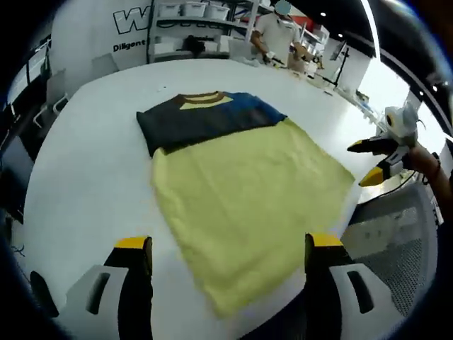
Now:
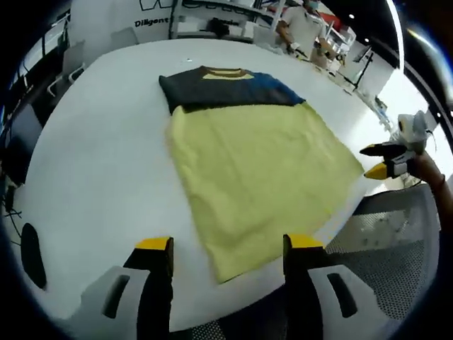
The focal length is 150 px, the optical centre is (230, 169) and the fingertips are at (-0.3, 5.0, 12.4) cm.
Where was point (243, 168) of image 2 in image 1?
[230, 206]
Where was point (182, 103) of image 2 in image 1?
[161, 144]
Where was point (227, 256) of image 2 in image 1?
[224, 296]
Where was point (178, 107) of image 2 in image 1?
[158, 149]
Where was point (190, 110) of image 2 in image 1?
[170, 151]
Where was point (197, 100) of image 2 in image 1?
[176, 139]
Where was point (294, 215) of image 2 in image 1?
[287, 244]
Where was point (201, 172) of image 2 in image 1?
[189, 218]
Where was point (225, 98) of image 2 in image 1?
[204, 130]
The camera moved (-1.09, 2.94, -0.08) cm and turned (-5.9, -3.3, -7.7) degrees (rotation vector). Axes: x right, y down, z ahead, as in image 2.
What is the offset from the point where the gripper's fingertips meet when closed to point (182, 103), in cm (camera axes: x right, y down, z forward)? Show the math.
Match in image 1: (161, 144)
Lens distortion: too large to triangulate
Depth by eye ≈ 22.1 cm
Right of the camera ≈ -7.8 cm
Down from the camera ≈ -10.8 cm
From the fingertips = (right, down, depth) - fingertips = (-7.8, -10.8, 22.1) - (-0.3, 5.0, 12.4) = (-7.5, -15.8, 9.7) cm
If I closed now, would that point be between the fingertips? no
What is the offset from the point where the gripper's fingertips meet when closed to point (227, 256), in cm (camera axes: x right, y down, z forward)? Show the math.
Match in image 1: (224, 296)
Lens distortion: too large to triangulate
Depth by eye ≈ 12.7 cm
Right of the camera ≈ -0.3 cm
Down from the camera ≈ 8.3 cm
From the fingertips = (right, down, depth) - fingertips = (-0.3, 8.3, 12.7) - (-0.3, 5.0, 12.4) = (0.0, 3.3, 0.3) cm
If I closed now, would that point be between the fingertips? no
